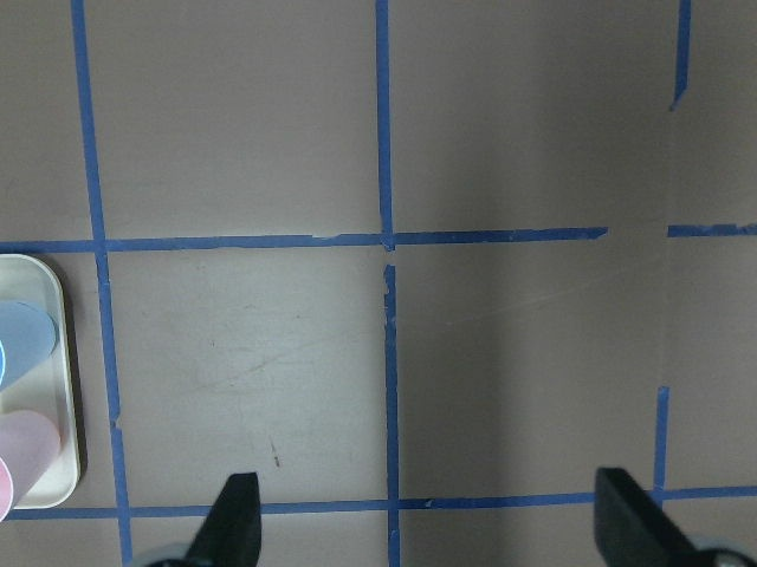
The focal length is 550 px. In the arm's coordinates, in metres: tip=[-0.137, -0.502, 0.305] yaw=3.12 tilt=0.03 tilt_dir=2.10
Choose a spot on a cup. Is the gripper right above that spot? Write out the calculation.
Cup: pixel (27, 327)
Spot straight below the gripper: (390, 304)
Error right in the image ≈ -0.287 m
Error up in the image ≈ -0.009 m
Image right, in the arm's axes = (cos(yaw), sin(yaw)) = (cos(3.12), sin(3.12)) = (-1.000, 0.022)
Image up, in the arm's axes = (-sin(yaw), cos(yaw)) = (-0.022, -1.000)
Move = error right × image right + error up × image up = -0.287 × (-1.000, 0.022) + (-0.009) × (-0.022, -1.000) = (0.287, 0.003) m
New position = tip + move = (-0.137, -0.502) + (0.287, 0.003) = (0.150, -0.499) m
Length of the move = √(0.287² + 0.003²) = 0.287 m
Lined up (within 0.02 m)? 0.287 ≥ 0.02, so no
